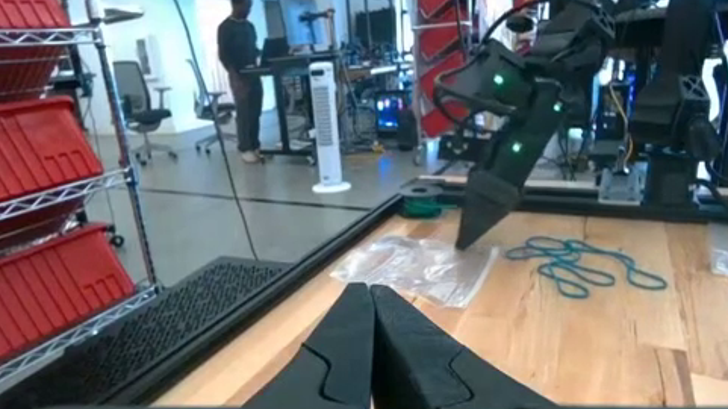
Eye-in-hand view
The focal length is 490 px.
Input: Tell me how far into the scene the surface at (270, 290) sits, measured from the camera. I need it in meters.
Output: 0.518 m
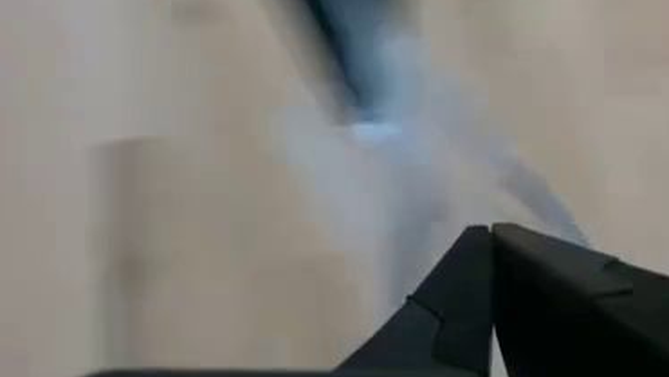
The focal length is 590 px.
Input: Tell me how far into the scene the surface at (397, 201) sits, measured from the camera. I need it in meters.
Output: 0.256 m
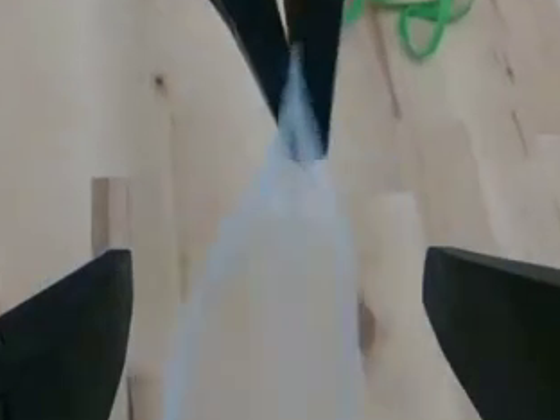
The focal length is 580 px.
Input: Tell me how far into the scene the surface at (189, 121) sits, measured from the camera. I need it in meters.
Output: 0.324 m
